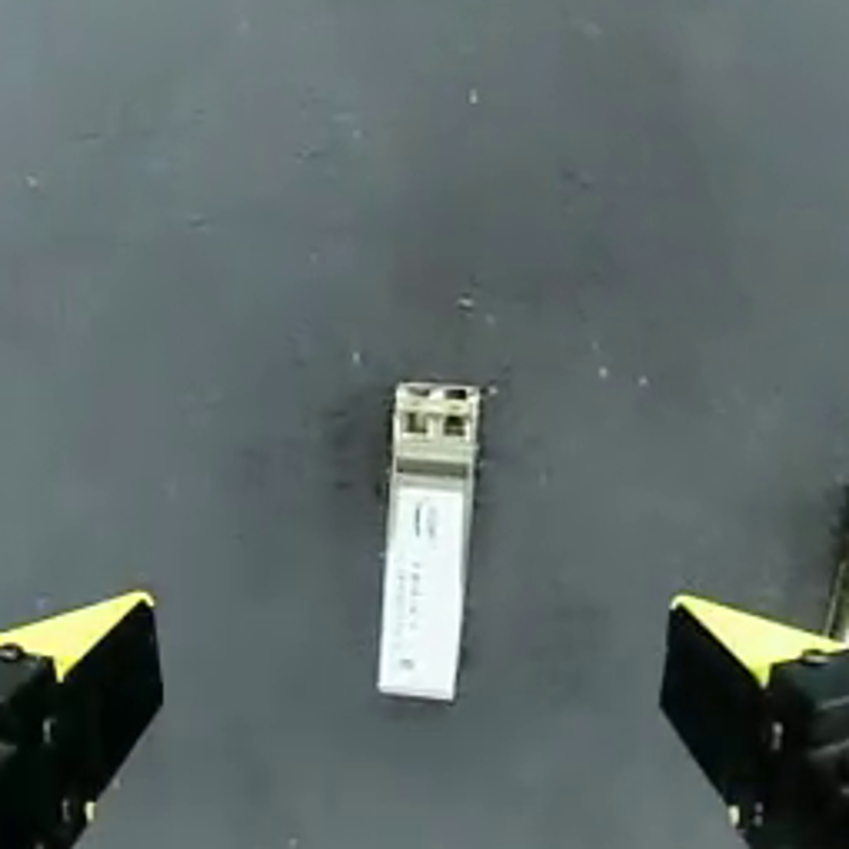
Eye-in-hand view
**How wide does the hand have to open to take the thing at pixel <424, 537>? Reply in plain English.**
1.4 centimetres, roughly.

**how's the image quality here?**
a bit blurry and low-res

**depth of the thing at pixel <424, 537>
Reply in plain English.**
About 11.8 centimetres.

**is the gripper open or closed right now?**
it's open, with a wide gap between the two jaws.

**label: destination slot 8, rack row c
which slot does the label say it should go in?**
slot 8

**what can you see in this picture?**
a small metal module with a white label on a dark grey surface, two black and yellow gripper fingers, and part of something at the right edge.

